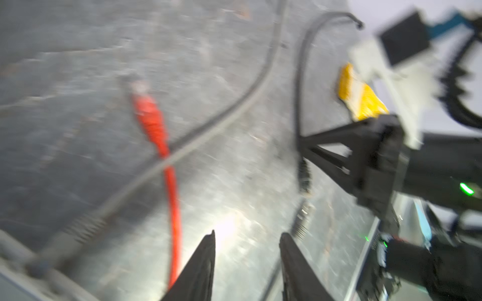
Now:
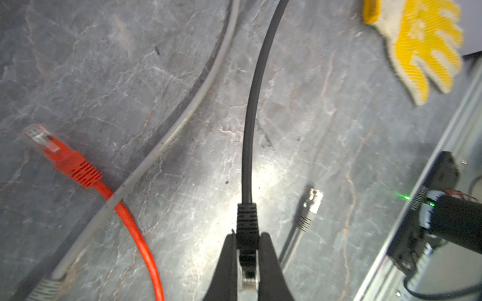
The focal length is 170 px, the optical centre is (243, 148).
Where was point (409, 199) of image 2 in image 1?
[368, 239]
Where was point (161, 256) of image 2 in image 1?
[186, 231]
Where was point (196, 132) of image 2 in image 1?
[236, 131]
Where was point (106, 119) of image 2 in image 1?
[180, 98]
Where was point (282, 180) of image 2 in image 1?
[286, 190]
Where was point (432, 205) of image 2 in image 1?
[386, 246]
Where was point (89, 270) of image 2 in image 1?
[122, 224]
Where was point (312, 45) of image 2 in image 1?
[312, 100]
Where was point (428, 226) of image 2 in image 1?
[384, 265]
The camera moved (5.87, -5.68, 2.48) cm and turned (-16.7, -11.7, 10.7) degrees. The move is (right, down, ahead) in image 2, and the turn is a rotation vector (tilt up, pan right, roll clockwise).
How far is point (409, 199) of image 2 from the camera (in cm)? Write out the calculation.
Same point in image 1: (368, 239)
Lens distortion: small, but non-square pixels can throw off triangulation
Estimated depth ≈ 26.3 cm
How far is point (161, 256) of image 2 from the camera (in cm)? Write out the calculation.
Same point in image 1: (186, 231)
Lens distortion: small, but non-square pixels can throw off triangulation
Estimated depth ≈ 13.8 cm
